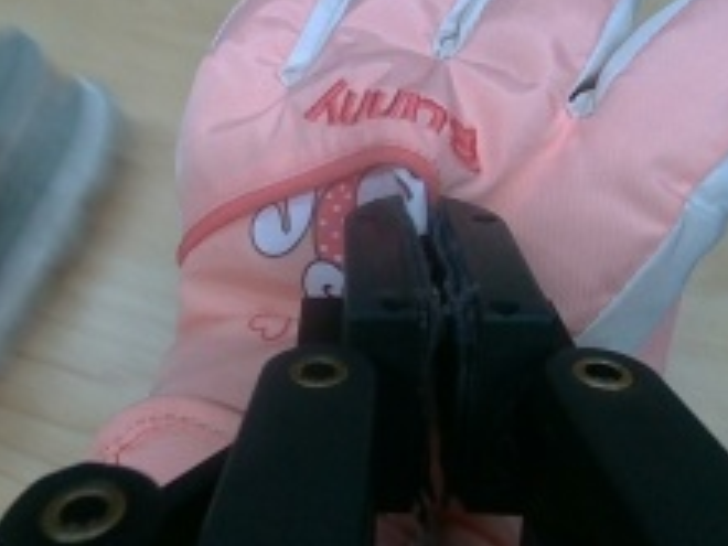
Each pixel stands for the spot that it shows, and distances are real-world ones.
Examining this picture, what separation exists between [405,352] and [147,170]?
193mm

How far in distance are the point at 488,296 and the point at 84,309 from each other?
0.173 m

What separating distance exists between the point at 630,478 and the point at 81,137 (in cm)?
20.2

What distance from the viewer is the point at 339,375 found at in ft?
0.238

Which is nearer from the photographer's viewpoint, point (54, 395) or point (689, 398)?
point (54, 395)

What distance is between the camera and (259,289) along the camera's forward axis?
0.127 m

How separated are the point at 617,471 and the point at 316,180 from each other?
7.8 centimetres

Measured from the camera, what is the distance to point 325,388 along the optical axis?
7.0 centimetres

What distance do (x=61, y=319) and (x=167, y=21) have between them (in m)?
0.137

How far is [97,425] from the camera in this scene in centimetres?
20.4

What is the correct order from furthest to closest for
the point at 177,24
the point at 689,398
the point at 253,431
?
the point at 177,24
the point at 689,398
the point at 253,431

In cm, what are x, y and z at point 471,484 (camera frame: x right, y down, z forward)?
(1.2, 2.4, 8.3)

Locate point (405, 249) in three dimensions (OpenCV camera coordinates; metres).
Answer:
(0.005, -0.003, 0.093)

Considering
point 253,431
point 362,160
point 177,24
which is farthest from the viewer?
point 177,24

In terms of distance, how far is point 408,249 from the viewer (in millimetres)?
93

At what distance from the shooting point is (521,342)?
0.077 meters

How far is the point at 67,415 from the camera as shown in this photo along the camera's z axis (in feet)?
0.671

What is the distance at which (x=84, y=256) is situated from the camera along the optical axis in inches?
9.04

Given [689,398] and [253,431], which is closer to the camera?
[253,431]

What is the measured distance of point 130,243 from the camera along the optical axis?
0.234 metres

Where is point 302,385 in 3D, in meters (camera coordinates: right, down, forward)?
(-0.006, 0.011, 0.070)

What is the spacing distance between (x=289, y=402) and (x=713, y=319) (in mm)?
213
